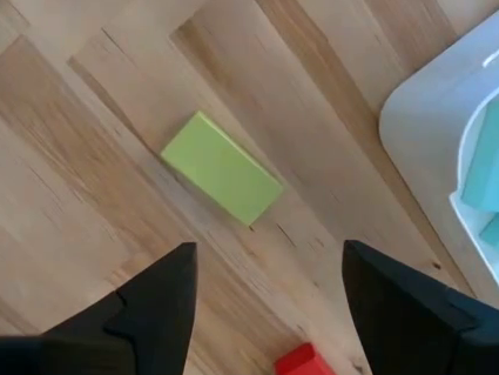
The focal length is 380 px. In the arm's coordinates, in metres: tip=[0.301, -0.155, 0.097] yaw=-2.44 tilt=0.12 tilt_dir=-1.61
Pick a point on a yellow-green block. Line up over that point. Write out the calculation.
Yellow-green block: pixel (222, 168)
Spot straight below the gripper: (244, 178)
Gap right in the picture ~ -0.012 m
Gap up in the picture ~ 0.005 m
Picture right, in the arm's axes = (cos(yaw), sin(yaw)) = (cos(-2.44), sin(-2.44)) = (-0.764, -0.645)
Picture up, in the arm's axes = (-sin(yaw), cos(yaw)) = (0.645, -0.764)
Move = gap right * picture right + gap up * picture up = -0.012 * (-0.764, -0.645) + 0.005 * (0.645, -0.764) = (0.012, 0.004) m
Target = tip + move = (0.301, -0.155) + (0.012, 0.004) = (0.313, -0.151) m
Length of the move = sqrt(0.012**2 + 0.004**2) = 0.013 m
Lined up to begin with (within 0.02 m)? 0.013 < 0.02, so yes
